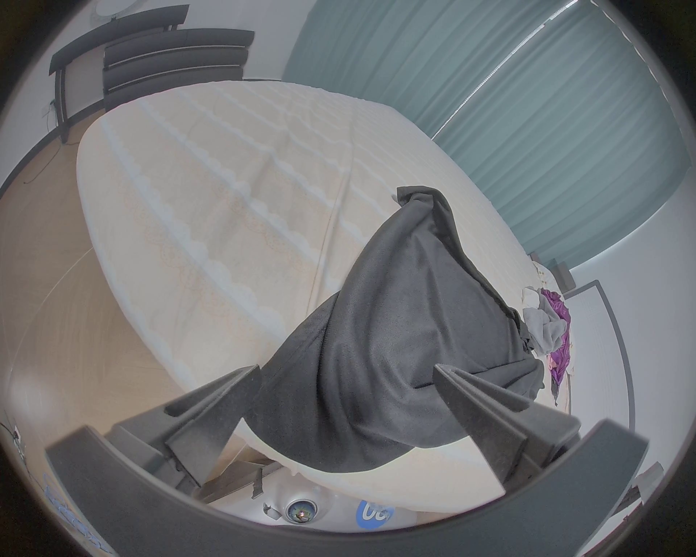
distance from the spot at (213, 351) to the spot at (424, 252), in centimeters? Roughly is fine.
27 cm

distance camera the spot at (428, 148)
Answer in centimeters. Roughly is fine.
73 cm

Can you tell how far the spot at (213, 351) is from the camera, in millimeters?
111 mm

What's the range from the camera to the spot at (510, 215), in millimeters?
1186 mm

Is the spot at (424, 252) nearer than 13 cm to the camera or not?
No

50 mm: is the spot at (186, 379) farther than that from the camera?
Yes

